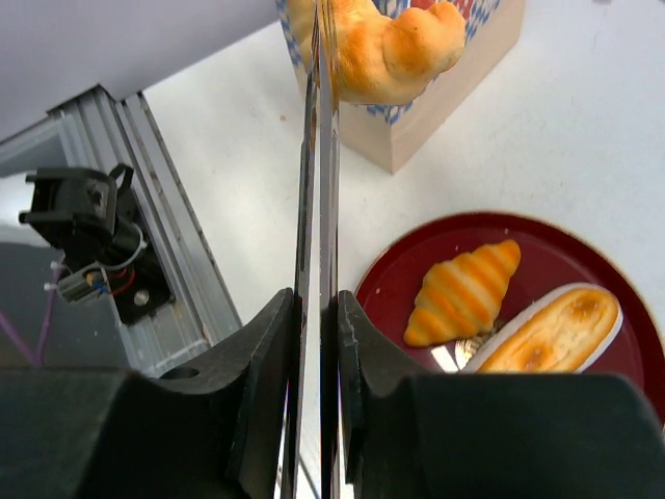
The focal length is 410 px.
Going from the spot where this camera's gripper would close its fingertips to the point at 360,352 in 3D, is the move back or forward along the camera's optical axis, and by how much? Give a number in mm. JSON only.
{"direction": "back", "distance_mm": 60}

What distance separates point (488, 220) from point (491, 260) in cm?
5.8

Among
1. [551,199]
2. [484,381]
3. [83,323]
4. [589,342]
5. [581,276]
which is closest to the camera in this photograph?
[484,381]

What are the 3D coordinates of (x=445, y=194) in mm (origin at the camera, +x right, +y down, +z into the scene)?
(137, -74, 494)

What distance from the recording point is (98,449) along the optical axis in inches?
1.20

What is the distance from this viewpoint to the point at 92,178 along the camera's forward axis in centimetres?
42.3

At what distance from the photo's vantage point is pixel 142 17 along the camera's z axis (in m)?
0.592

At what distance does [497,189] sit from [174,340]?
42.6 centimetres

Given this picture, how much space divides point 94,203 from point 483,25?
0.460 metres

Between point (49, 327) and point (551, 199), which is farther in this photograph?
point (49, 327)

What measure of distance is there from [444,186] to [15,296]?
58.0 centimetres

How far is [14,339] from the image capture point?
1.671ft

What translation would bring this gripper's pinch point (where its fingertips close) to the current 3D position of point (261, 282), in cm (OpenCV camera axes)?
(-8.0, 1.5, 34.1)

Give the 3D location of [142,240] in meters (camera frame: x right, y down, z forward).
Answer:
(-0.241, -0.019, 0.514)

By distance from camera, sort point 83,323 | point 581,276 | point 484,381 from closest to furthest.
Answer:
point 484,381
point 581,276
point 83,323

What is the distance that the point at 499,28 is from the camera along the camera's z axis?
488 millimetres

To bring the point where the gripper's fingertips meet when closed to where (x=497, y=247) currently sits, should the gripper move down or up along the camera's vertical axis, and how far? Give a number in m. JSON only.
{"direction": "up", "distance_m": 0.025}

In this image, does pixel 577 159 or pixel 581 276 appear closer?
pixel 581 276

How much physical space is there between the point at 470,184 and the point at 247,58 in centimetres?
40.0

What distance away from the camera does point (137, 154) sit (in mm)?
611

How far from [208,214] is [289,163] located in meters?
0.127

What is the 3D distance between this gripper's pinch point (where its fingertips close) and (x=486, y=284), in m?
0.299

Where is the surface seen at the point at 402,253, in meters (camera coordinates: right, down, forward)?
(0.079, -0.003, 0.464)

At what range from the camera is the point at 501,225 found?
0.453 m

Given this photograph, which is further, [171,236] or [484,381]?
[171,236]

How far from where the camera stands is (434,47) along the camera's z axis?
16.5 cm

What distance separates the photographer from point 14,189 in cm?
39.9
